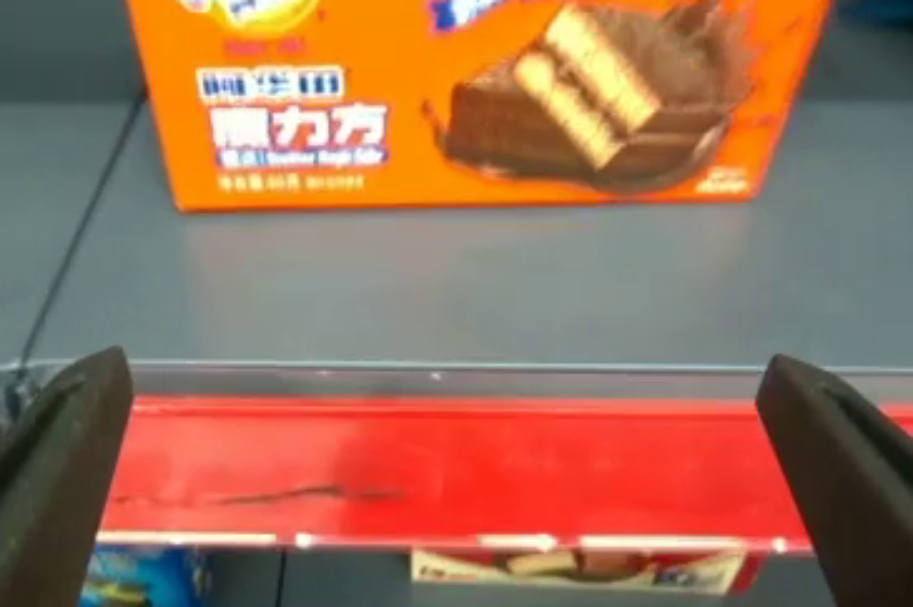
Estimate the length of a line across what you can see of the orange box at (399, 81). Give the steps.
True size ≈ 18.8 cm
Edges: (149, 81), (798, 81)
Apparent size = 798 − 149 = 649 px
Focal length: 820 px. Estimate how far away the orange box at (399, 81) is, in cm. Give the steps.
Distance from the camera = focal length × true size / apparent size = 820 × 18.8 / 649 = 23.8 cm
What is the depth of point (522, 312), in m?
0.236
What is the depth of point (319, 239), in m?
0.261
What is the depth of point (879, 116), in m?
0.300
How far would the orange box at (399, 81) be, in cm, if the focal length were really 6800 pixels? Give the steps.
Distance from the camera = focal length × true size / apparent size = 6800 × 18.8 / 649 = 197.0 cm
